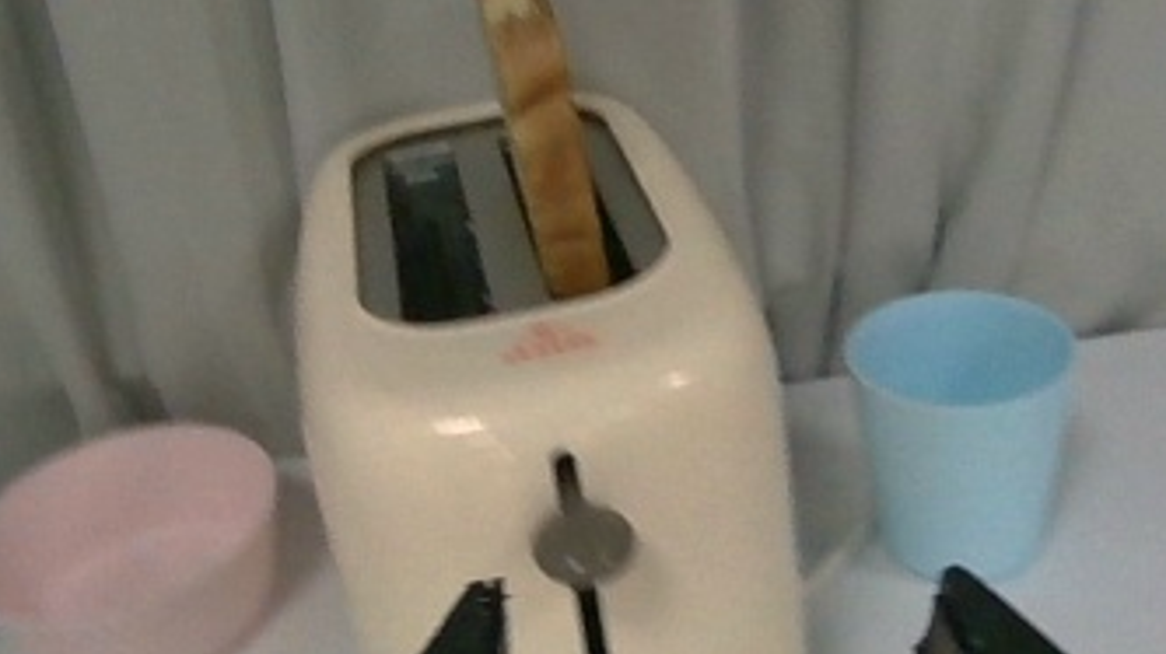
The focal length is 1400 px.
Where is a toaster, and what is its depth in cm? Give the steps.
Pixel: (583, 449)
Edges: (324, 522), (781, 431)
Size in pixels = √((781 − 324)² + (522 − 431)²) = 466 px
True size ≈ 12.3 cm
Distance from the camera = focal length × true size ÷ size in pixels = 1400 × 12.3 ÷ 466 = 37.0 cm
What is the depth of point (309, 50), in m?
0.48
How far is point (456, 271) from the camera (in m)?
0.41
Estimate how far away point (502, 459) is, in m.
0.34
